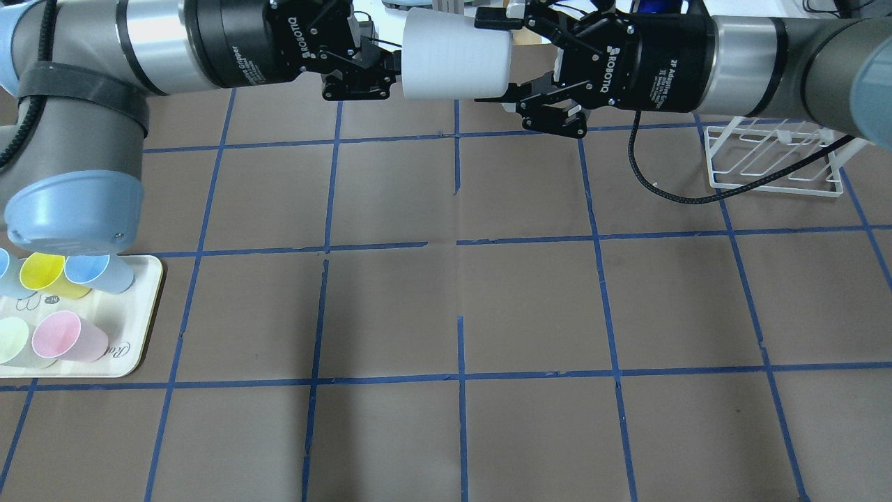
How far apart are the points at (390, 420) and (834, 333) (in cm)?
72.4
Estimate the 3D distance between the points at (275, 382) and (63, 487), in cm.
34.6
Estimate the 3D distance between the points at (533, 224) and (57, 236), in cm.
70.9
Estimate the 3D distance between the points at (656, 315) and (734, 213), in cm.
25.3
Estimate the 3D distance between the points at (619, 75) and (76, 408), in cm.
94.3
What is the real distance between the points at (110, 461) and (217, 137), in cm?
62.0
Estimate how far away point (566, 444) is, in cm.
73.8
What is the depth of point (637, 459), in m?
0.72
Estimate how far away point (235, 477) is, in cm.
74.0
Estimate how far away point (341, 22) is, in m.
0.36
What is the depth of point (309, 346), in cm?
82.3
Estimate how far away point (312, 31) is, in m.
0.36
